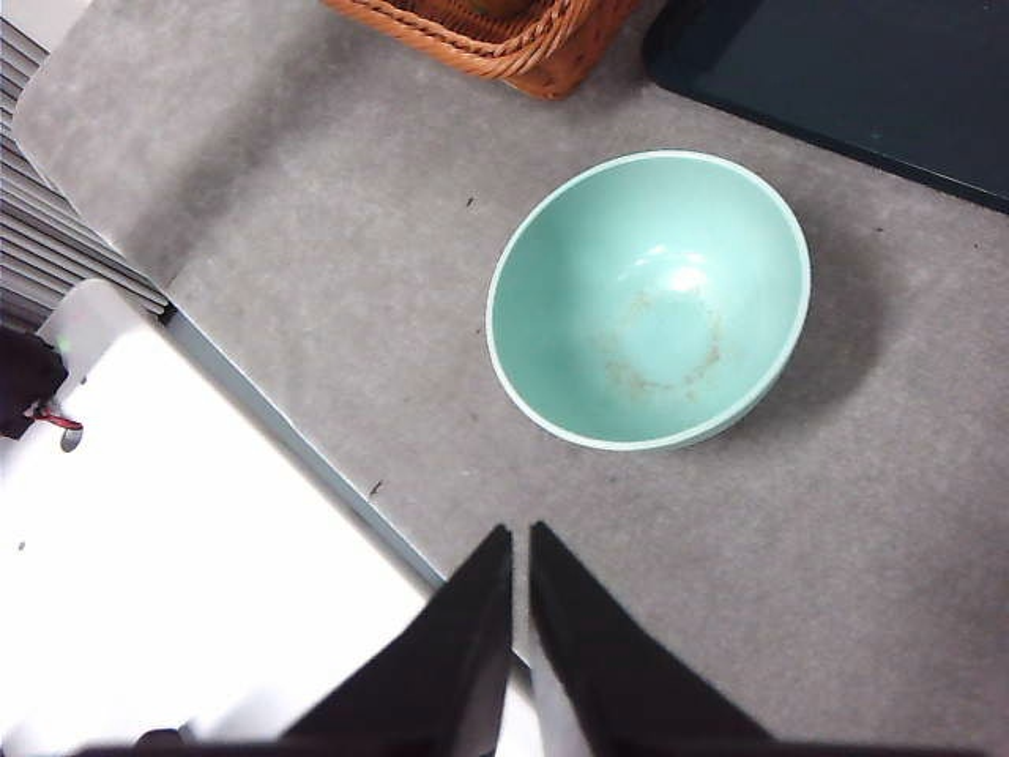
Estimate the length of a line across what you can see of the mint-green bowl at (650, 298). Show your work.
Physical size ≈ 12.0 cm
Opposite edges: (489, 300), (807, 300)
Size in pixels = 807 - 489 = 318 px
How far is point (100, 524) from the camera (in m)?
0.409
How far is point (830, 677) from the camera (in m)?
0.246
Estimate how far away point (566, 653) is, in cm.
8.2
